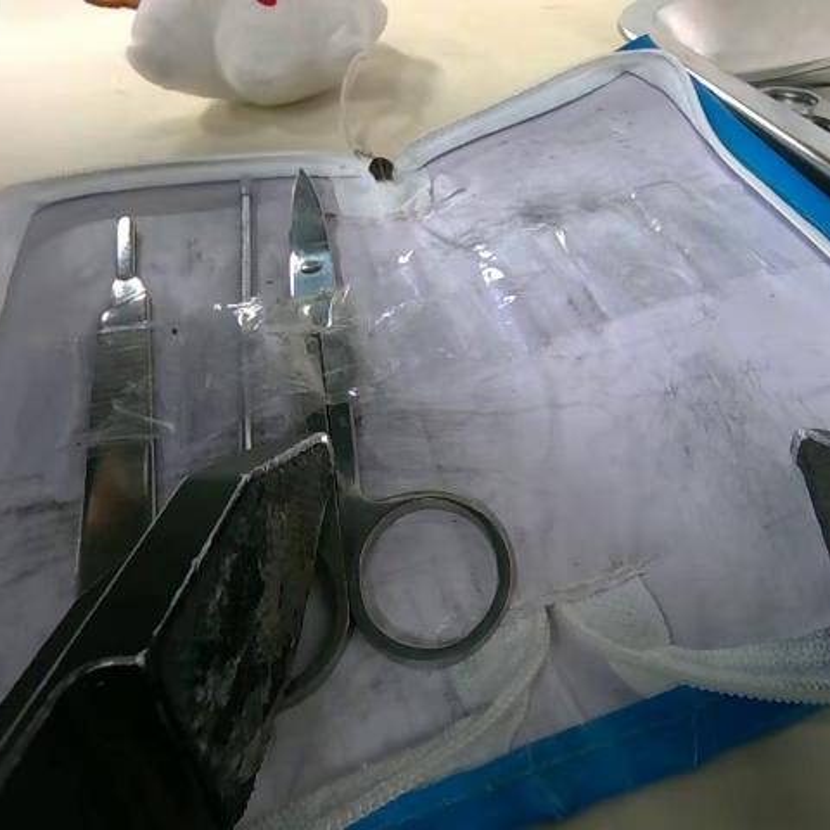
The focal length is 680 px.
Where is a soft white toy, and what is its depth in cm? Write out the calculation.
Pixel: (268, 52)
Edge pixels: (128, 52), (360, 52)
Size in pixels = 360 − 128 = 232 px
Physical size ≈ 7.4 cm
Distance = focal length × physical size / size in pixels = 680 × 7.4 / 232 = 21.7 cm
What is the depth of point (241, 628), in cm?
6.8
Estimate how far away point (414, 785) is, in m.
0.080
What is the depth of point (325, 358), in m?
0.129
